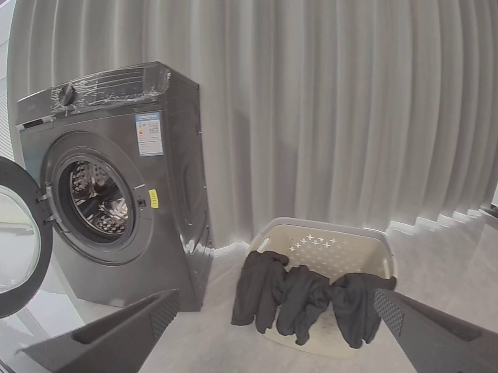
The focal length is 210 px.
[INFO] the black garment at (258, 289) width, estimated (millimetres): 107
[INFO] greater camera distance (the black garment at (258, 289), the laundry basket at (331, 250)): laundry basket
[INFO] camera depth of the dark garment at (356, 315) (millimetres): 395
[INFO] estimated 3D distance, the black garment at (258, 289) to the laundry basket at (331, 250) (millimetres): 327
